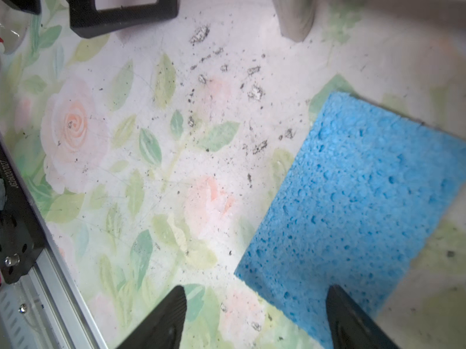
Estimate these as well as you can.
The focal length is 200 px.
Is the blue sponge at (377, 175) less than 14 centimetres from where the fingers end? yes
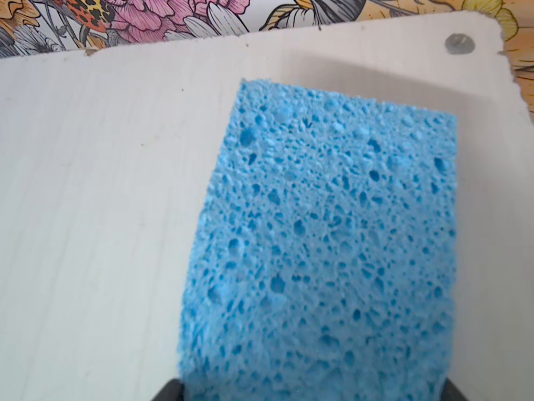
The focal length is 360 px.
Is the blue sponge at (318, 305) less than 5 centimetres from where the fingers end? yes
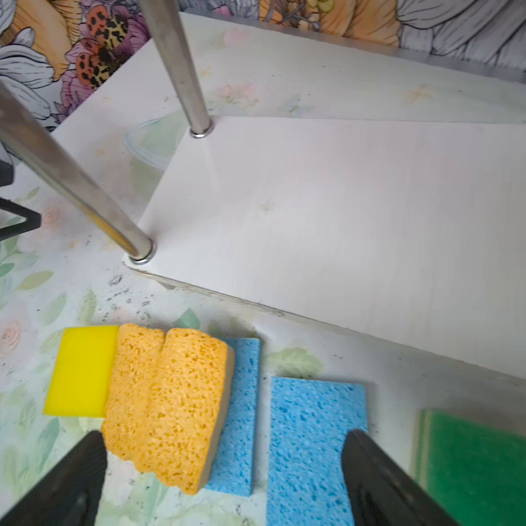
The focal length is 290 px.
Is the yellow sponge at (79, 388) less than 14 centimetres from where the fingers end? no
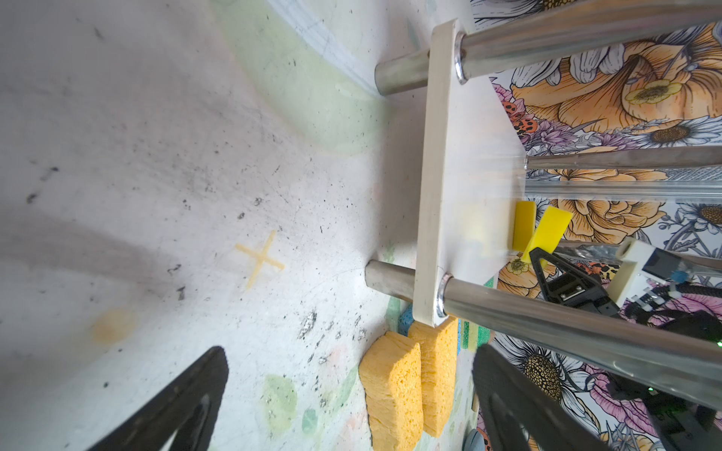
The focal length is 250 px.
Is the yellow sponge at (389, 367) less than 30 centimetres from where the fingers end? yes
